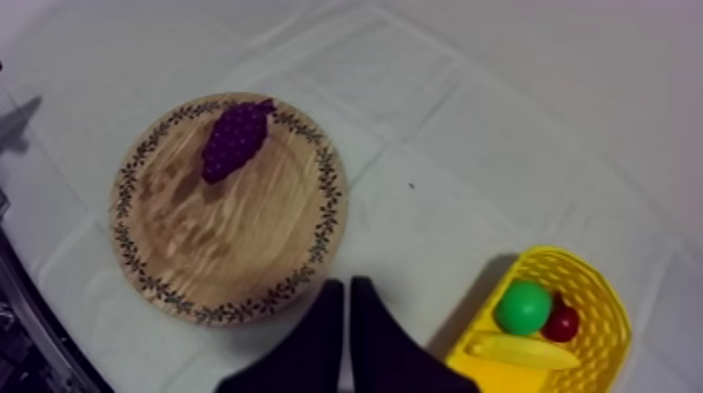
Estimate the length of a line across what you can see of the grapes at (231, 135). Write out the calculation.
Real span ≈ 6.4 cm
Edges: (214, 122), (255, 153)
Span in the image = √((255 - 214)² + (153 - 122)²) = 51 px
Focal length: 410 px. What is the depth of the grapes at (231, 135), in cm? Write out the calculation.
Distance from the camera = focal length × real span / span in the image = 410 × 6.4 / 51 = 51.5 cm
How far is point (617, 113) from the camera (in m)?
0.617
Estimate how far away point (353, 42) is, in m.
0.601
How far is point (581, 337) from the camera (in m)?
0.434
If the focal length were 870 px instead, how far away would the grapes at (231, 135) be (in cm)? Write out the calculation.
Distance from the camera = focal length × real span / span in the image = 870 × 6.4 / 51 = 109.2 cm
